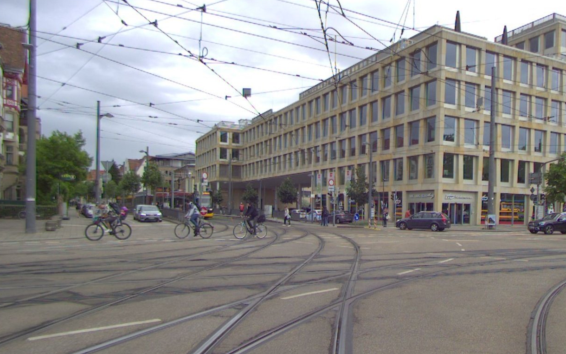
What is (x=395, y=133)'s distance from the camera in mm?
53693

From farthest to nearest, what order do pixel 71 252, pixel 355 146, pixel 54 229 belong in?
pixel 355 146, pixel 54 229, pixel 71 252

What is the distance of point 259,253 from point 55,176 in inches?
1607

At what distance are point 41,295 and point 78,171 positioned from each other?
51.1m

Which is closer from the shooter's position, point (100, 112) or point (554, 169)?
point (100, 112)

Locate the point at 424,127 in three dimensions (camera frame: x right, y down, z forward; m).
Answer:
(15.34, -5.17, 48.64)

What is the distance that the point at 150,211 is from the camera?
41783 millimetres

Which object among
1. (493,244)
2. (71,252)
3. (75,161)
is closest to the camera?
(71,252)

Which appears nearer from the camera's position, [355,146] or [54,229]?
[54,229]

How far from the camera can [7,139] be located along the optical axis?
189 feet

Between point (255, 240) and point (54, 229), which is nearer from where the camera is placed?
point (255, 240)

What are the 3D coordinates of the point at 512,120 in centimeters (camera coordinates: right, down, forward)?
(2605, -623, 4977)

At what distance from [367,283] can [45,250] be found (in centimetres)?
1069

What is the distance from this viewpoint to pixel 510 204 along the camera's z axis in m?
49.7

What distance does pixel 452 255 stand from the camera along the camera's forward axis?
14349 millimetres

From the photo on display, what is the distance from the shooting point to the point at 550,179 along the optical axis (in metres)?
43.5

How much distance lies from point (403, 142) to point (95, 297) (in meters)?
46.7

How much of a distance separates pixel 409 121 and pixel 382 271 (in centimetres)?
4293

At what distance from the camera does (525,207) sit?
50.3 metres

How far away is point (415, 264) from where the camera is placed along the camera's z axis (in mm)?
12328

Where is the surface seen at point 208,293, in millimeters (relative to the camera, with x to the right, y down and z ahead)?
(-1285, 1949, 8032)

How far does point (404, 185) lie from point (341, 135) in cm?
1683

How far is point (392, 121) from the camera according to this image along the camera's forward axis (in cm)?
5315
